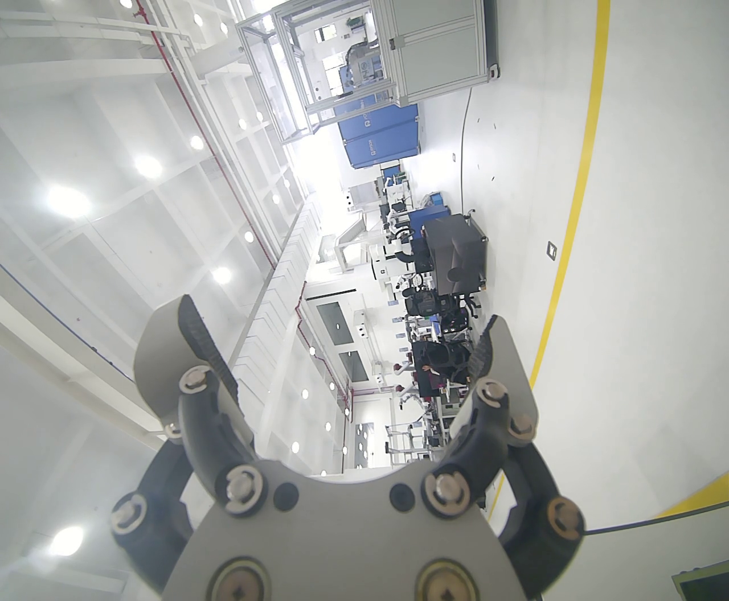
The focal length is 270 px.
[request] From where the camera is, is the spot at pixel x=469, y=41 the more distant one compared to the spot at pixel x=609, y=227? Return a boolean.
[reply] true
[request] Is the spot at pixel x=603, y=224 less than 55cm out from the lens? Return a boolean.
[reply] false
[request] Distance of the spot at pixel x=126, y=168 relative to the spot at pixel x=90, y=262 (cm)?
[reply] 155
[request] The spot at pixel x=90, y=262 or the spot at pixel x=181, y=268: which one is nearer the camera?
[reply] spot at pixel x=90, y=262
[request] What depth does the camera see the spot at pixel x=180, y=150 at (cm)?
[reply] 474
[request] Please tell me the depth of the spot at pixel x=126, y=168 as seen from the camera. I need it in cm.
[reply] 379
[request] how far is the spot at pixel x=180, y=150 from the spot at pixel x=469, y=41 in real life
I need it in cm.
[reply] 501
